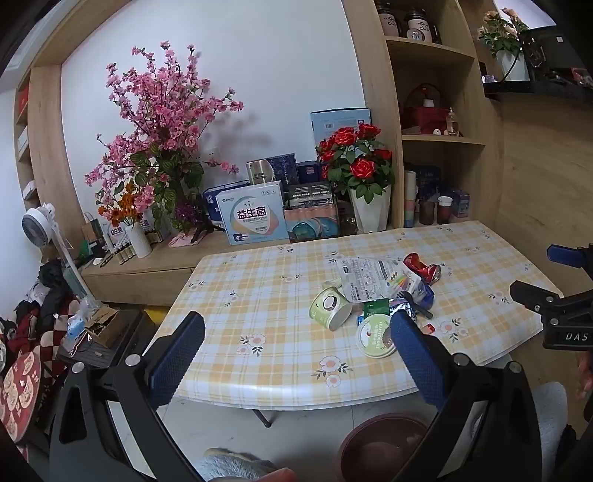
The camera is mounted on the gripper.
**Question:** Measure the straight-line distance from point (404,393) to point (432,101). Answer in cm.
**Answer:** 111.9 cm

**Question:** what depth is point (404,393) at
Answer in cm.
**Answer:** 32.0 cm

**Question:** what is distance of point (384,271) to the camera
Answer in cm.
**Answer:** 49.3 cm

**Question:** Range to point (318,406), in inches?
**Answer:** 13.4 in

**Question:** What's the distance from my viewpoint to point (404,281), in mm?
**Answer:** 466 mm

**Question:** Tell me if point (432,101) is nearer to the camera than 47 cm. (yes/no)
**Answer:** no

